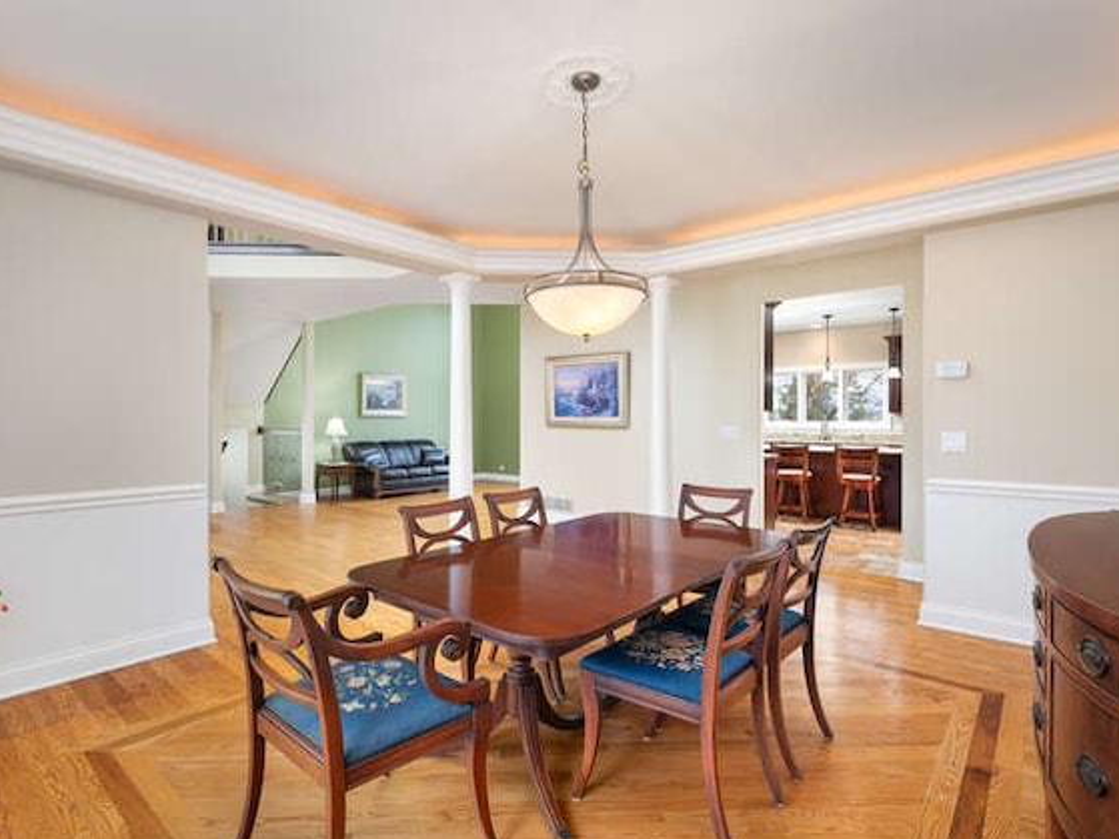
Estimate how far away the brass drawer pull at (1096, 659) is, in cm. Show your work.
Edges: (1094, 638), (1095, 677)
Real size ~ 6.3 cm
Apparent size = sqrt((1095 - 1094)**2 + (677 - 638)**2) = 39 px
Focal length ~ 610 px
Depth = focal length * real size / apparent size = 610 * 6.3 / 39 = 98.5 cm
